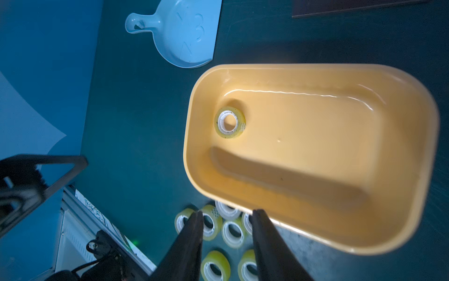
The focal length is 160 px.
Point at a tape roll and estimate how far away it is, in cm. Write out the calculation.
Position in the image: (226, 111)
Edge pixels: (214, 122), (245, 122)
Span in pixels = 245 − 214 = 31 px
Physical span ≈ 4.6 cm
Distance = focal length × physical span / span in pixels = 160 × 4.6 / 31 = 23.7 cm
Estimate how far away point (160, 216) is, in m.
0.328
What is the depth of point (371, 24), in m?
0.185
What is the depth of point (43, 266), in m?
0.513
